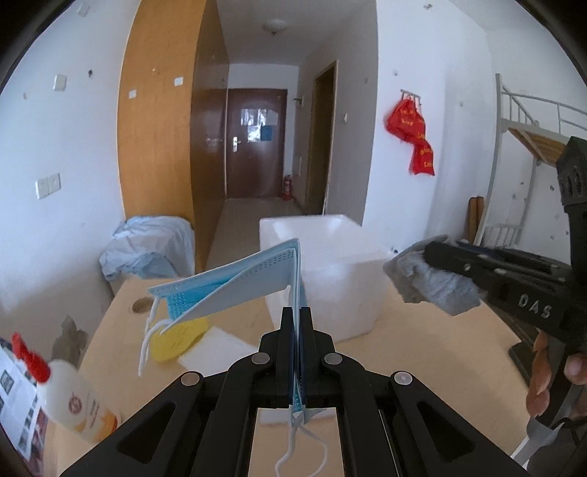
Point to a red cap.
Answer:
(37, 368)

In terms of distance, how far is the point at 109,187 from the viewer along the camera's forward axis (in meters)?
1.074

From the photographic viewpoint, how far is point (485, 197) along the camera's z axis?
1792mm

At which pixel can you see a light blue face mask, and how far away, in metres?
[234, 282], 0.113 metres

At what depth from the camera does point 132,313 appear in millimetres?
370

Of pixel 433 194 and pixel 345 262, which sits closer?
pixel 345 262

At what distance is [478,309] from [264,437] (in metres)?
0.558

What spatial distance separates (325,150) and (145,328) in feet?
9.459

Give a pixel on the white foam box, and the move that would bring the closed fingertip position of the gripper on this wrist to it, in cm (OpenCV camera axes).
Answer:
(330,271), offset (4.3, -1.5, 14.0)

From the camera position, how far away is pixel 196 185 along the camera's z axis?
1530 mm

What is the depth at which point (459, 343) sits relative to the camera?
1.108ft

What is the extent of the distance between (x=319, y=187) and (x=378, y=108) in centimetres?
170.2

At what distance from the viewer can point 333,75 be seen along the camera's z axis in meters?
1.898

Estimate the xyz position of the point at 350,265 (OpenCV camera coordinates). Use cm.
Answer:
(6.9, 1.2, 27.9)

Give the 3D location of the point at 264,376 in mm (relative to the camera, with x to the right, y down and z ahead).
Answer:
(-11, 43, 72)

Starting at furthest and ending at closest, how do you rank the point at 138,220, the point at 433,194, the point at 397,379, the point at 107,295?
1. the point at 433,194
2. the point at 138,220
3. the point at 107,295
4. the point at 397,379

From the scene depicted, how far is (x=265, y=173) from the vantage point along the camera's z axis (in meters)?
3.761

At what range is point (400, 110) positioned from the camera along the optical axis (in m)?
1.218

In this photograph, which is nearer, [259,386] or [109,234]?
[259,386]

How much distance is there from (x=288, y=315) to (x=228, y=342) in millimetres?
282
